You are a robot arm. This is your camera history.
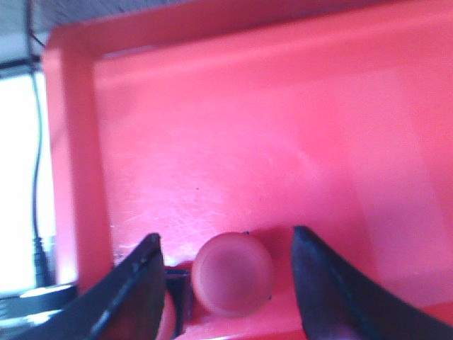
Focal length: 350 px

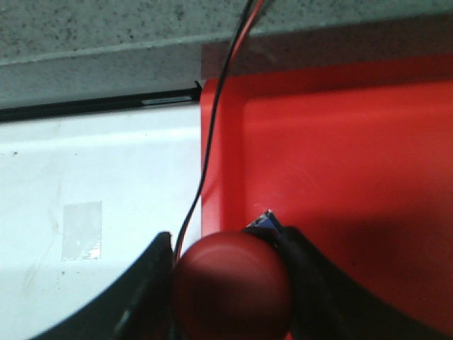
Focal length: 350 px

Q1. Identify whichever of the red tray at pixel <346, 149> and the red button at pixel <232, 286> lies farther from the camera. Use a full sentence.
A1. Comparing the red button at pixel <232, 286> and the red tray at pixel <346, 149>, the more distant object is the red tray.

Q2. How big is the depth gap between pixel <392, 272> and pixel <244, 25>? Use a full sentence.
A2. From the viewpoint, pixel <392, 272> is farther than pixel <244, 25> by approximately 50 mm.

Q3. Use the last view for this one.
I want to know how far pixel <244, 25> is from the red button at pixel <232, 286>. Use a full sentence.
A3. Taking depth into account, pixel <244, 25> and the red button at pixel <232, 286> are 118 mm apart.

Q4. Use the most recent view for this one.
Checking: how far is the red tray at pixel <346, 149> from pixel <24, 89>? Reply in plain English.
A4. Straight-line distance, the red tray at pixel <346, 149> to pixel <24, 89>: 204 mm.

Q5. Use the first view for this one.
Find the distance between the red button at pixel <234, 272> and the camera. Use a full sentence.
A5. In camera coordinates, the red button at pixel <234, 272> has a depth of 160 mm.

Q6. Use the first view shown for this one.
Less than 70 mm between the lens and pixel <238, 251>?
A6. no

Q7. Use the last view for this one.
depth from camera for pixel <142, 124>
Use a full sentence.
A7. From the lens, pixel <142, 124> is about 267 mm away.

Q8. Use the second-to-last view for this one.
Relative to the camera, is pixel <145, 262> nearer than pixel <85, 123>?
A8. yes

